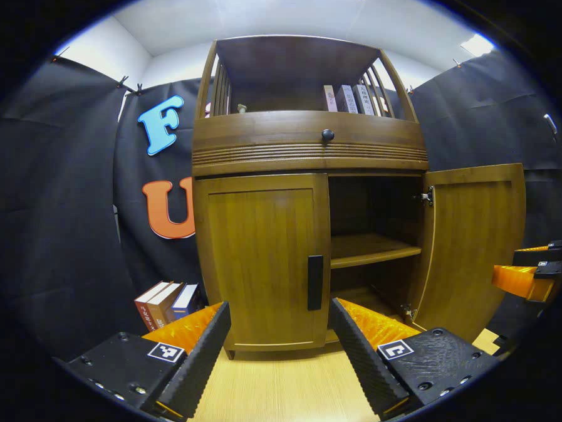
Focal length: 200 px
The point at (193, 135) has a depth from the camera of 35.4 cm.
The distance between the lens and the point at (390, 172) is 38.3 cm.
Measured from the camera, the point at (211, 114) is 44.8 cm away.
The point at (368, 209) appears at a camera distance of 71.8 cm.
The point at (231, 175) appears at a camera distance of 36.5 cm.
